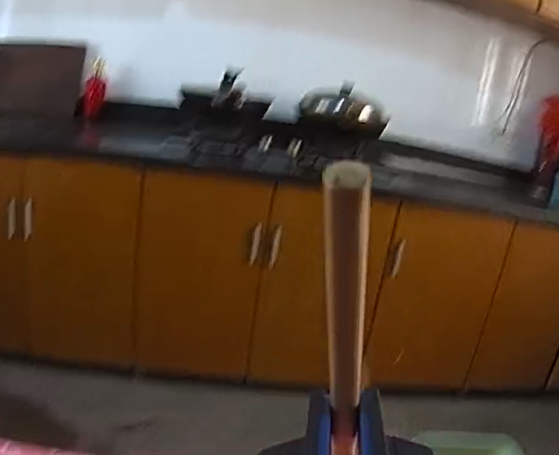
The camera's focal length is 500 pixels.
[request] Depth reading at the spot at pixel column 218, row 324 (cm)? Number only.
[reply] 153
[request] Give the 3D distance separating the spot at pixel column 135, row 264 and the spot at pixel column 47, row 122. I need it in cm. Number only.
[reply] 67
[request] Say the depth of the spot at pixel column 530, row 227. I need it in cm. Number only.
[reply] 151
